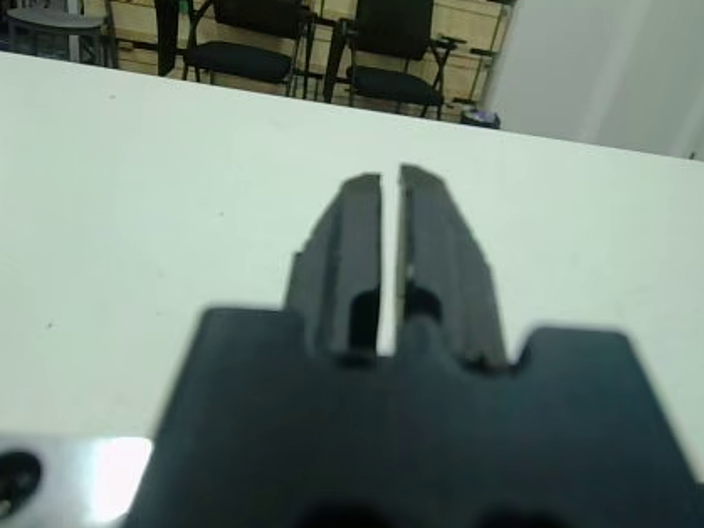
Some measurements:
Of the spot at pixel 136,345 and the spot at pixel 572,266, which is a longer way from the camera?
spot at pixel 572,266

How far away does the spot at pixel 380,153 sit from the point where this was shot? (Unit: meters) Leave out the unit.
0.474

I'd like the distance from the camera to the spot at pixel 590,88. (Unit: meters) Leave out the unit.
2.552

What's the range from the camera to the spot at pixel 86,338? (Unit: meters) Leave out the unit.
0.217

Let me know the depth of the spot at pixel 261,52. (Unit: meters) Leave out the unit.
2.469

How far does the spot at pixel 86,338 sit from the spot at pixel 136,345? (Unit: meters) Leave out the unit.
0.020

